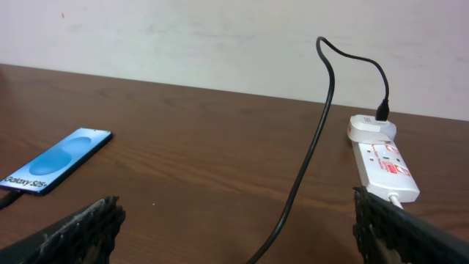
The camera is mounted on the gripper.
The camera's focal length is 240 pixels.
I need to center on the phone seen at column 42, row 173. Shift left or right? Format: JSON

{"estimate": "left"}

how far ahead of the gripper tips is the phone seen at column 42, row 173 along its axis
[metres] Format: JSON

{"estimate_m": 0.209}

